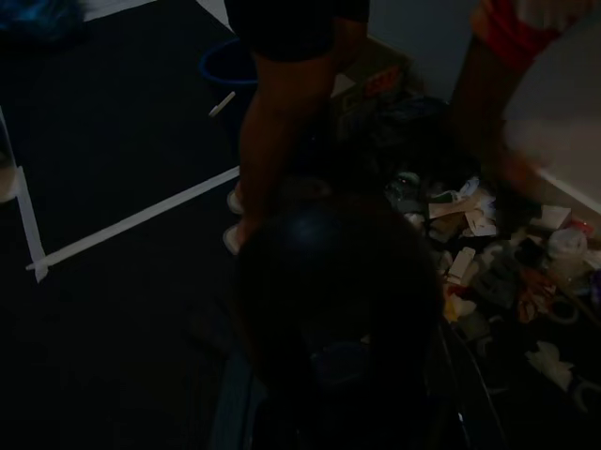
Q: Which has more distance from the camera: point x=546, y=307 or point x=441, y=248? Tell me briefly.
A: Point x=441, y=248 sits farther back.
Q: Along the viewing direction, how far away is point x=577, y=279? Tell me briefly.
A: Its depth is about 28 inches.
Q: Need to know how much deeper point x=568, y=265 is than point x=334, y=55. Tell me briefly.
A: My estimate is 7 inches.
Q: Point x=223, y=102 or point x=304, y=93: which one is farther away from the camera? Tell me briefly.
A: Point x=223, y=102, it's more distant.
